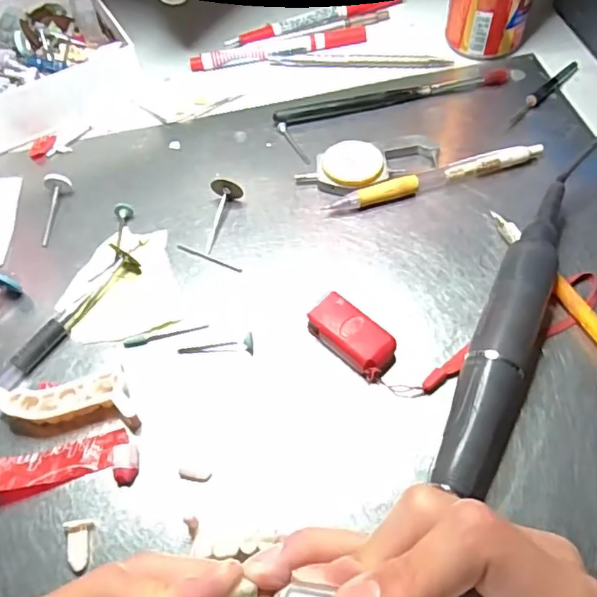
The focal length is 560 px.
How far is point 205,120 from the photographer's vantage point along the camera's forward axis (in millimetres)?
405

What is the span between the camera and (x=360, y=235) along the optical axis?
1.076ft

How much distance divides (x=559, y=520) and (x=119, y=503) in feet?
0.63

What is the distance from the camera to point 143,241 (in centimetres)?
33.2

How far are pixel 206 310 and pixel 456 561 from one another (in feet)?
0.63

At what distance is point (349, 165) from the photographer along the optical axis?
348 mm

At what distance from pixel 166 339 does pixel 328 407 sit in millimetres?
91

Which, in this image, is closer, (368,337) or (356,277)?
(368,337)

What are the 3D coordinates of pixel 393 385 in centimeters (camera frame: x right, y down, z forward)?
(4.6, 4.3, 27.4)

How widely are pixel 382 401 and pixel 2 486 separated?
17.8cm

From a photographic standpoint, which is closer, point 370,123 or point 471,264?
point 471,264

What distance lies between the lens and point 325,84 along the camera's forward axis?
1.356 ft

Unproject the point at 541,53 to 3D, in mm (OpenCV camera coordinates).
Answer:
(183, -185, 422)

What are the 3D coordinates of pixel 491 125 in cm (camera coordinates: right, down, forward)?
(13.2, -11.9, 38.2)

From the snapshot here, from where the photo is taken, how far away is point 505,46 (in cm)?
41.3

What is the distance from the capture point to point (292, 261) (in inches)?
12.60

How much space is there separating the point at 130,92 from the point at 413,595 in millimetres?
388

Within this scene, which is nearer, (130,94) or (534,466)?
(534,466)

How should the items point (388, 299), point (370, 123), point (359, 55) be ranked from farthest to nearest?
point (359, 55) > point (370, 123) > point (388, 299)

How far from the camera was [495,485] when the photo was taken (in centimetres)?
24.7

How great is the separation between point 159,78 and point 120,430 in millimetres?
279

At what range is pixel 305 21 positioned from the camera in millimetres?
446

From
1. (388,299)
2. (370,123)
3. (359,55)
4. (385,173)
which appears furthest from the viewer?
(359,55)
